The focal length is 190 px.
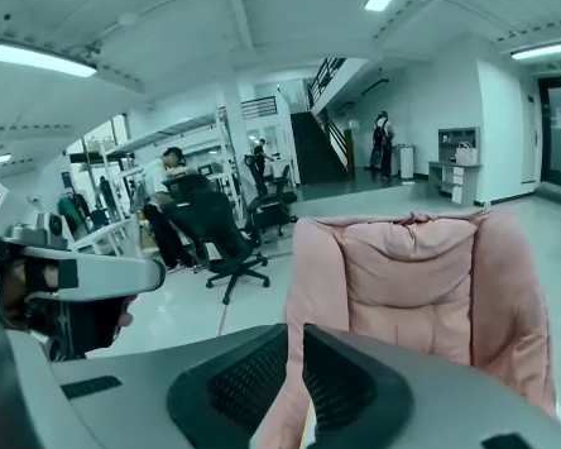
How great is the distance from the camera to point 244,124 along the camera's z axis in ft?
8.89

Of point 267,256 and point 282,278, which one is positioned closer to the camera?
point 282,278

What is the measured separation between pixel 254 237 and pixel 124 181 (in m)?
2.40

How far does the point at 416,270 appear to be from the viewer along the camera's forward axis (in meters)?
0.40

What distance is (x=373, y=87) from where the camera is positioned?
12.479 feet

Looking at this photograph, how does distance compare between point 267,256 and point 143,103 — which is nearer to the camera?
point 267,256

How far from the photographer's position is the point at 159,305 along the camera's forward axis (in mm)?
1672

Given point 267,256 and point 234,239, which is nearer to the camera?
point 234,239

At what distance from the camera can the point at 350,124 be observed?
17.003 ft

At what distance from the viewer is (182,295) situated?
1.79m

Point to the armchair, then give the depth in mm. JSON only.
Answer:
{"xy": [423, 281], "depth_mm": 394}

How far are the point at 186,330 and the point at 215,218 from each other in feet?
3.16

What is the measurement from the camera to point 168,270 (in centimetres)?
224.9

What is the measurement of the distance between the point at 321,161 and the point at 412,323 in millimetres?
4645

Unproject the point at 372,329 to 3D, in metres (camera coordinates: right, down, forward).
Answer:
(0.231, 0.268, 0.415)

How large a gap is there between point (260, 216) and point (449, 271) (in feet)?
5.66

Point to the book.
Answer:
(310, 434)

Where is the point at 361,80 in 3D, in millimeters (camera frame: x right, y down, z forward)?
(1883, -3483, 3714)

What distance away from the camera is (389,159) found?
3770 millimetres
